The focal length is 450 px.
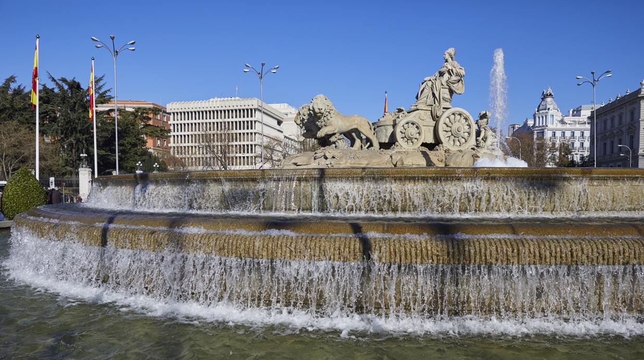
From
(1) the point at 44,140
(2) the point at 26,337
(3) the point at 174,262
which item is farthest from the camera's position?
(1) the point at 44,140

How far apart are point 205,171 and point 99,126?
45.8 metres

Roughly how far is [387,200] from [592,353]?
16.0 feet

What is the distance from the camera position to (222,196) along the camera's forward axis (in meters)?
10.1

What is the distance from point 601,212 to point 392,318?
5639 mm

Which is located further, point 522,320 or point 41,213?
point 41,213

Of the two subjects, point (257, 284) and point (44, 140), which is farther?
point (44, 140)

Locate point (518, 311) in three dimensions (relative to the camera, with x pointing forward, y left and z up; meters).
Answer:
(5.53, -2.42, -1.61)

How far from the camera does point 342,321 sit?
556 cm

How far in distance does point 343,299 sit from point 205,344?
1759 mm

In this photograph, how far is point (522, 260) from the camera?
5.21 m

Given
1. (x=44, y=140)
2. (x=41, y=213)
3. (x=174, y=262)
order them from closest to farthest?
(x=174, y=262) < (x=41, y=213) < (x=44, y=140)

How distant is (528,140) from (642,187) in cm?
6015

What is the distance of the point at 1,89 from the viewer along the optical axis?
49.3m

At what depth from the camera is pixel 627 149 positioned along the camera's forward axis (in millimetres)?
64733

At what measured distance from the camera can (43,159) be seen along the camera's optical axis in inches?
1682

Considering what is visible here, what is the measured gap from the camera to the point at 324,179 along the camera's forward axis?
9242 millimetres

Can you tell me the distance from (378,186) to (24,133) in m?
45.1

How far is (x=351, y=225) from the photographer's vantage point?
5.82 m

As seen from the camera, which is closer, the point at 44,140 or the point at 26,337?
the point at 26,337

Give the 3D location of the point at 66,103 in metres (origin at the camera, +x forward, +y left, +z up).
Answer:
(49.51, 28.17, 8.48)

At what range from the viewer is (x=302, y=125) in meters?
13.2

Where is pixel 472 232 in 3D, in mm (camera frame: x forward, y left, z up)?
(5534, -1851, -644)
